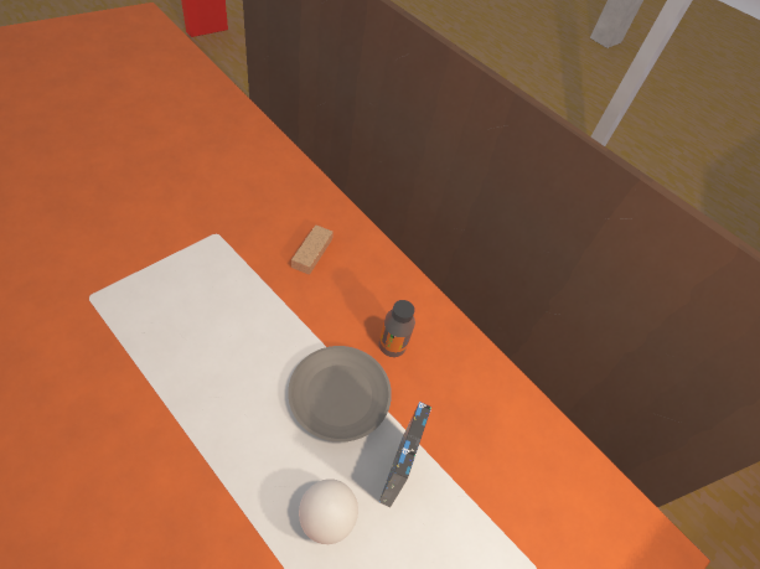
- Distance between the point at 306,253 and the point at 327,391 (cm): 24
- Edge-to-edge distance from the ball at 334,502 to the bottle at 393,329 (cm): 20
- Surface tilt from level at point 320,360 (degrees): 27
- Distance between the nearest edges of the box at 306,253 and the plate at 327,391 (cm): 14
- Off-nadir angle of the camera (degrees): 38
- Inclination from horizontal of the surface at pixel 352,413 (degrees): 0
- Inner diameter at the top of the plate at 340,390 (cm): 13
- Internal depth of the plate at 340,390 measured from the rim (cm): 1
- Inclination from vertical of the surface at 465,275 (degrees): 0
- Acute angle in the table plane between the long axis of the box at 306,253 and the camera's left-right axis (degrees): 69
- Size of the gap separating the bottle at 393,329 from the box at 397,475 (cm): 12
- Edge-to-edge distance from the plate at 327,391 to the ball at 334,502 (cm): 5
